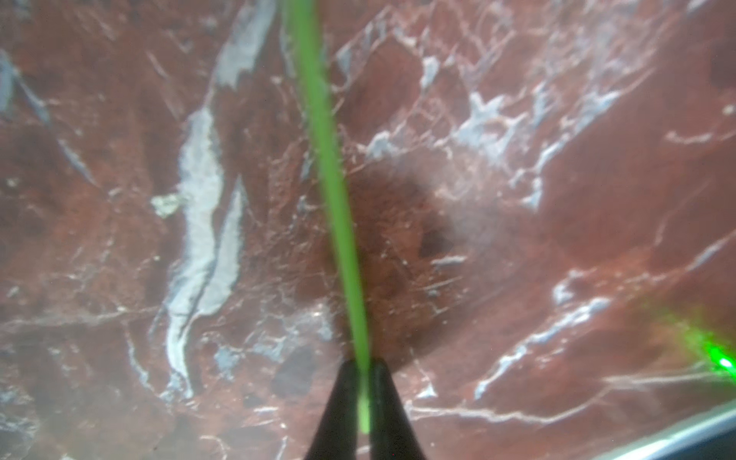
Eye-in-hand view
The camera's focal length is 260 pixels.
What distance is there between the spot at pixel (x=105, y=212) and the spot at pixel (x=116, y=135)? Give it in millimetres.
The direct distance between the spot at pixel (x=105, y=212) and the spot at pixel (x=116, y=135) works out to 22 mm.

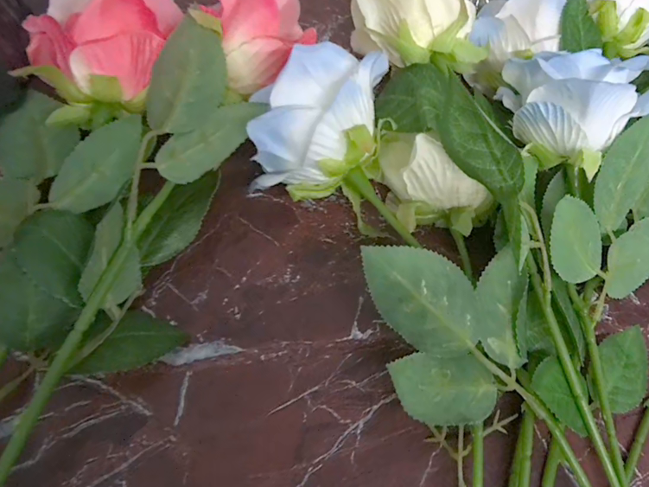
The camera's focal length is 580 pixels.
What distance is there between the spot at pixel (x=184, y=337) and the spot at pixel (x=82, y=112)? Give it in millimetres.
The direct distance between the spot at pixel (x=184, y=337) and the spot at pixel (x=82, y=112) works out to 120 mm.

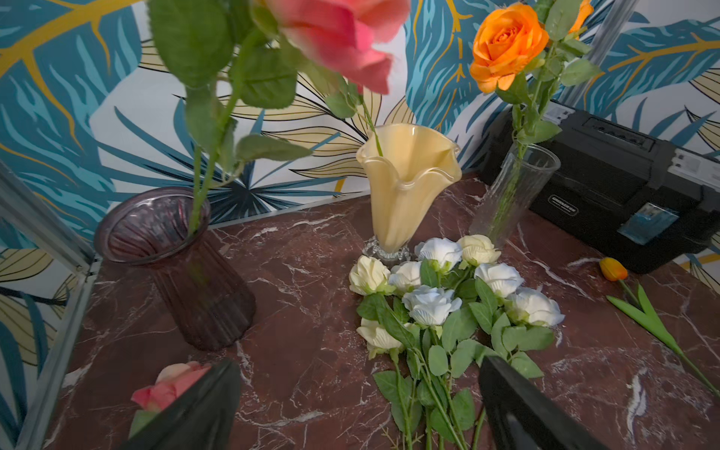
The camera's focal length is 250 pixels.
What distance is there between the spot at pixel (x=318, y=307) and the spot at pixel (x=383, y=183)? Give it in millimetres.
The direct distance between the spot at pixel (x=318, y=307) and the spot at pixel (x=383, y=183) works out to 229 mm.

